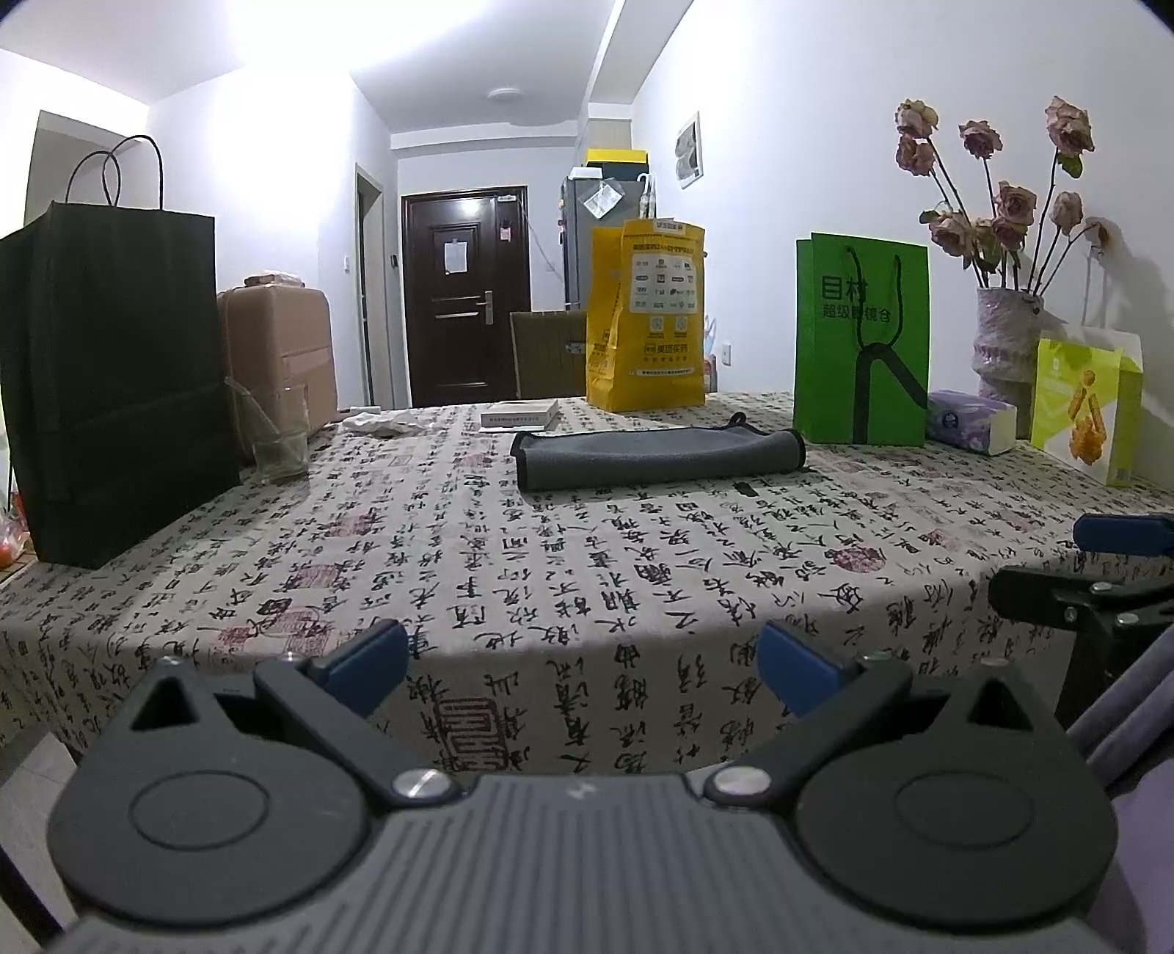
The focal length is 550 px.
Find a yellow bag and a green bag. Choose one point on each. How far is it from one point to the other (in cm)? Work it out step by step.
Yellow bag: pixel (646, 310), depth ≈ 80.5 cm
Green bag: pixel (862, 349), depth ≈ 61.3 cm
Difference in the image plane ≈ 27.5 cm
Depth difference = 80.5 − 61.3 = 19.2 cm
Straight-line distance = √(difference in the image plane² + depth difference²) = √(27.5² + 19.2²) = 33.5 cm
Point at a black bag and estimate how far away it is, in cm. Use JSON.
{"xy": [136, 289], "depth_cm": 36.3}
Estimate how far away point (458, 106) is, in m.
3.530
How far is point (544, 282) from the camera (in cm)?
465.4
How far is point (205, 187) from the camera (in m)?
2.096
